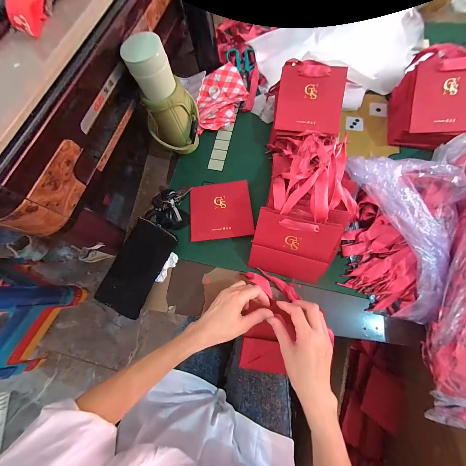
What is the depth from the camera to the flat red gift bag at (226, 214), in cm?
45.8
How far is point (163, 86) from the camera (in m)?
0.382
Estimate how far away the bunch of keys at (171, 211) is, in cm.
45.3
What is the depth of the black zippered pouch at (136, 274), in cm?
42.3
